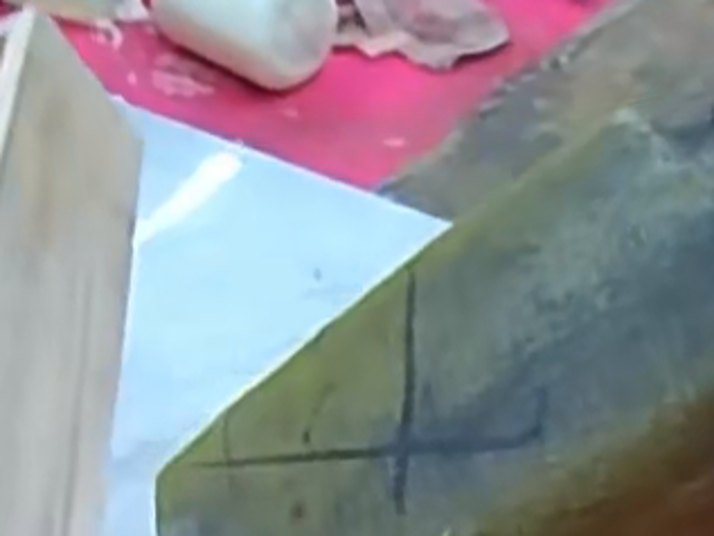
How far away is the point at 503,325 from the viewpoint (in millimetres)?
172

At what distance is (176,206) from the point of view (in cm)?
62.0

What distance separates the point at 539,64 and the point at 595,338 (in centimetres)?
64.8

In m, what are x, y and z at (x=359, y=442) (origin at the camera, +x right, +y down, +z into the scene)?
(0.000, 0.021, 0.174)

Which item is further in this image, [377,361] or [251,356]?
[251,356]

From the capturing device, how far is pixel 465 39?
2.674 ft

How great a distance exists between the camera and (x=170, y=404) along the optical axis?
533mm

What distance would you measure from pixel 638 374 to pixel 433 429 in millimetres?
25

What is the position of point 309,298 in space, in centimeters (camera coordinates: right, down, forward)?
(-2.0, 1.3, 59.8)

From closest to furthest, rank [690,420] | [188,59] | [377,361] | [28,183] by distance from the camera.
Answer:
[690,420], [377,361], [28,183], [188,59]

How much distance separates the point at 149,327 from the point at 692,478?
1.421 ft

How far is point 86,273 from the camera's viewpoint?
1.223 ft

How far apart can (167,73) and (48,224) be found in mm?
436

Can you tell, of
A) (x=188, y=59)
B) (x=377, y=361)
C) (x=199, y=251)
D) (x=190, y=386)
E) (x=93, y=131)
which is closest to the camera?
(x=377, y=361)

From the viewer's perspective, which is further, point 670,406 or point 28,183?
point 28,183

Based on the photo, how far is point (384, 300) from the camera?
0.628ft

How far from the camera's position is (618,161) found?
17.9cm

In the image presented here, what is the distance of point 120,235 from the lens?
404 millimetres

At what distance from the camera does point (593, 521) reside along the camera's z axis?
15.6 cm

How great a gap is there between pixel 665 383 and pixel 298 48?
2.035ft

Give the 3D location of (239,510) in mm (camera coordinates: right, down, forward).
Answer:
(-15, 31, 181)

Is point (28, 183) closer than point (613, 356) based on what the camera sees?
No

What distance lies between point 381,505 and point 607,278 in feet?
0.123
